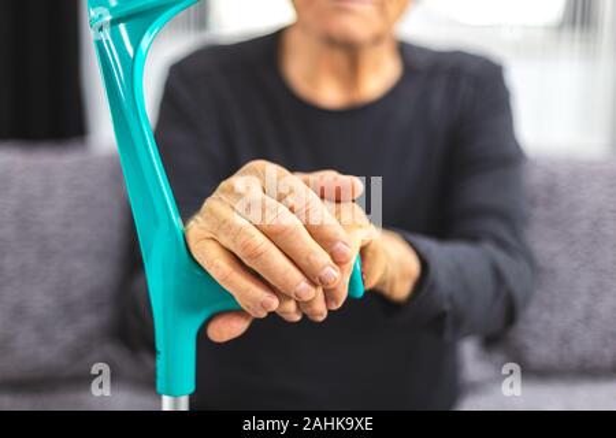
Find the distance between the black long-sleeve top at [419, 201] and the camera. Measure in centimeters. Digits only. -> 129.2
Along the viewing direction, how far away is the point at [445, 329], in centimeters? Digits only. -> 116.4
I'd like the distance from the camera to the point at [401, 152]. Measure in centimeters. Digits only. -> 127.2
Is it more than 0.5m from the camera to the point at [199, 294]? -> yes
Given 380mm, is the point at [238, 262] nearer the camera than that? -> no
